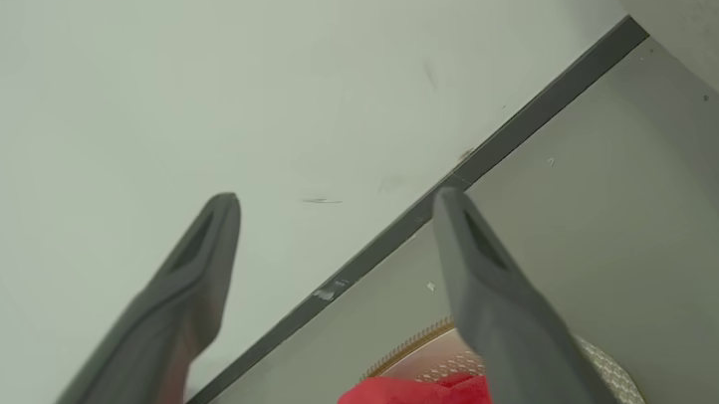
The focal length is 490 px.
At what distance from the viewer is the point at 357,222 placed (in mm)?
786

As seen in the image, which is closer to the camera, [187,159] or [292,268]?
[187,159]

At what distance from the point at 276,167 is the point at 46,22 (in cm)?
33.0

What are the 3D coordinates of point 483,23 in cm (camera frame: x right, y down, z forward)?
(14.0, -20.3, 56.6)

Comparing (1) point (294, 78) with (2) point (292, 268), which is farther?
(2) point (292, 268)

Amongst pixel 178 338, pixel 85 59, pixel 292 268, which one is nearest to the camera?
pixel 178 338

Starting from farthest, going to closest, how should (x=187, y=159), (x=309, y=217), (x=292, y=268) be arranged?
(x=292, y=268)
(x=309, y=217)
(x=187, y=159)

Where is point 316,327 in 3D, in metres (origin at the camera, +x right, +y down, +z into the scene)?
(-0.081, 0.238, 0.940)

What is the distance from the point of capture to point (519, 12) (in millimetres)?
562

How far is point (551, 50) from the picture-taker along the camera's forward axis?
602 mm

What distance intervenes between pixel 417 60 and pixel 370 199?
236 mm

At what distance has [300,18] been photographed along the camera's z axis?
53.6 centimetres

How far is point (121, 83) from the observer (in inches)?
22.31

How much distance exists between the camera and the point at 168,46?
1.776 ft

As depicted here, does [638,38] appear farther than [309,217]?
No

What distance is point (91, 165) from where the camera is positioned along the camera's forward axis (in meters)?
0.653

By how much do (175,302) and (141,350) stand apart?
10 mm

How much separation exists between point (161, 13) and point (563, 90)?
493mm

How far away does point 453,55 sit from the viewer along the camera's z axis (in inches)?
23.24

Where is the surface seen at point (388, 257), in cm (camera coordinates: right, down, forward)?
(5.0, 9.2, 84.4)

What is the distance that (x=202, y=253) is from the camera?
0.088 meters

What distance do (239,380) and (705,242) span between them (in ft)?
3.009
